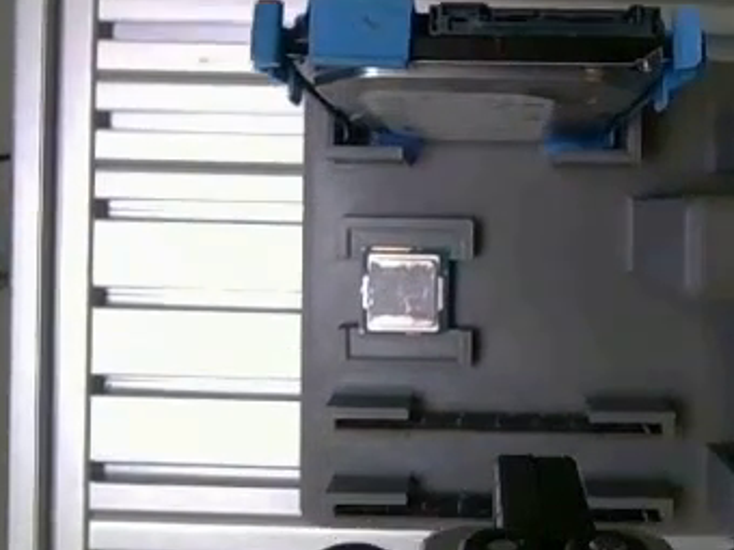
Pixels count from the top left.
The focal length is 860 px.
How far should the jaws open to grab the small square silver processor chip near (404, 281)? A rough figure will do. Approximately 3 cm.
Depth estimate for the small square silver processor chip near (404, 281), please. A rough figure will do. Approximately 36 cm.
